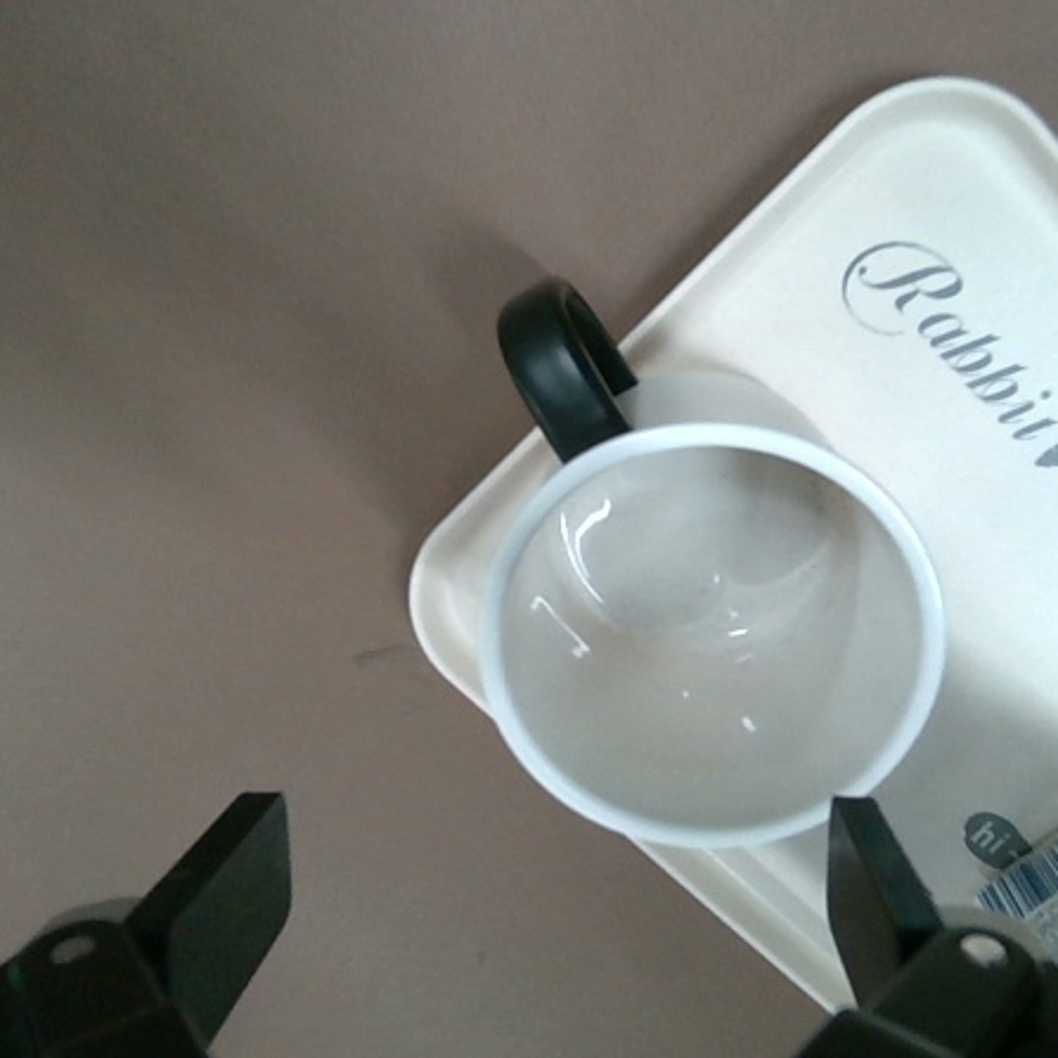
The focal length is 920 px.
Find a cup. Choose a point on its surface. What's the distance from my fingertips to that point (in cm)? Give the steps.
Where the fingertips would meet: pixel (558, 846), depth ≈ 16.4 cm
Cup: pixel (711, 642), depth ≈ 28.0 cm
Ahead = object depth - fingertip depth = 28.0 - 16.4 = 11.6 cm
Right of the fingertips ≈ 3.9 cm
Down from the fingertips ≈ -1.9 cm
Straight-line distance = √(ahead² + right² + down²) = √(11.6² + 3.9² + (-1.9)²) = 12.4 cm
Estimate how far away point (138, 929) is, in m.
0.115
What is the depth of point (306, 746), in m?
0.303
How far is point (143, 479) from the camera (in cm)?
27.9
